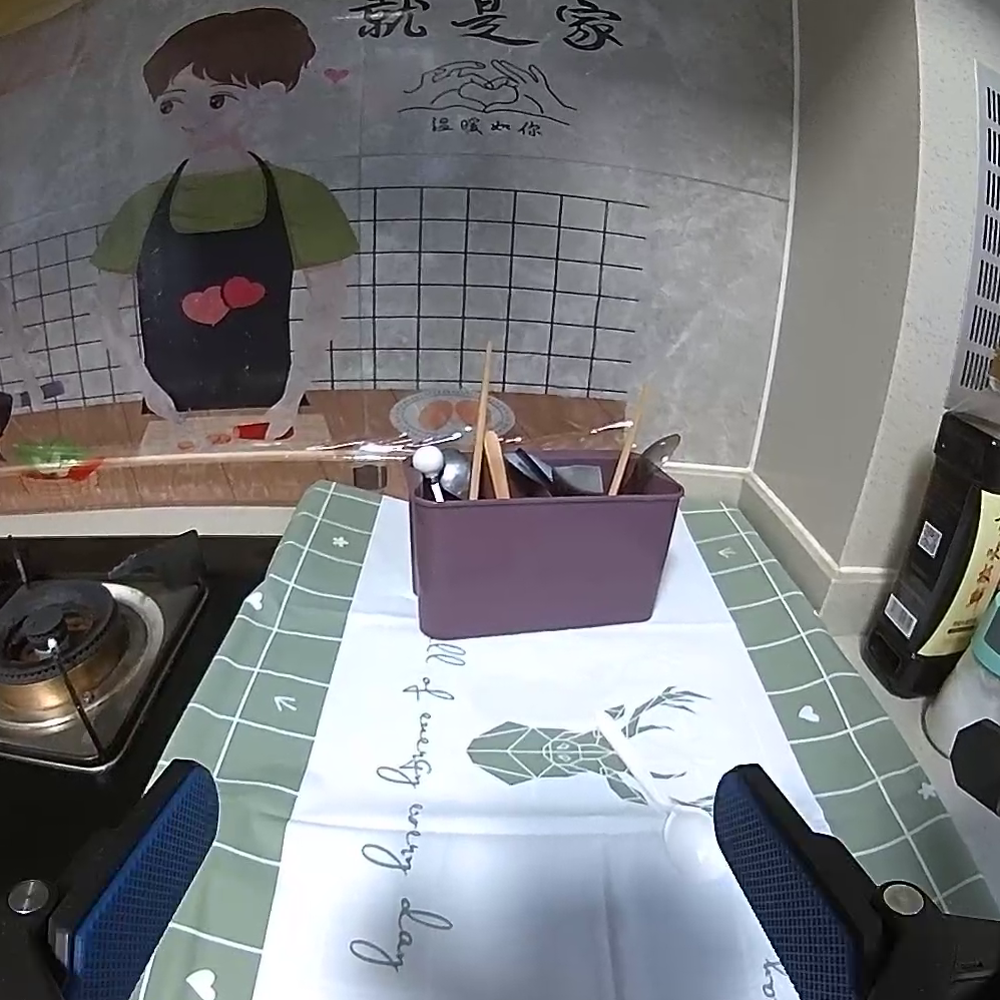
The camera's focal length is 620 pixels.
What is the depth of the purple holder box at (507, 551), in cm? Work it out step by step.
True size ≈ 18.0 cm
Edges: (412, 553), (668, 548)
Apparent size = √((668 - 412)² + (553 - 548)²) = 256 px
Depth = focal length × true size / apparent size = 620 × 18.0 / 256 = 43.6 cm
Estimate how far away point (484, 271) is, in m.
0.49
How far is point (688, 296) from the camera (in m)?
0.50
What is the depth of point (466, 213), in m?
0.47
